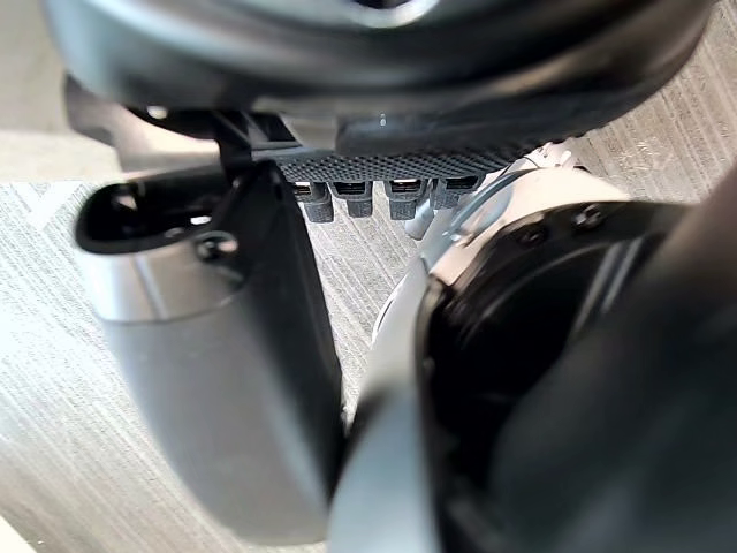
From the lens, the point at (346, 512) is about 0.063 metres away.
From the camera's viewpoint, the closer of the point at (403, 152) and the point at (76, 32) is the point at (76, 32).
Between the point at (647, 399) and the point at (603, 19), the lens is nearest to the point at (603, 19).
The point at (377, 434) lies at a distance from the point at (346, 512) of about 0.014 metres.
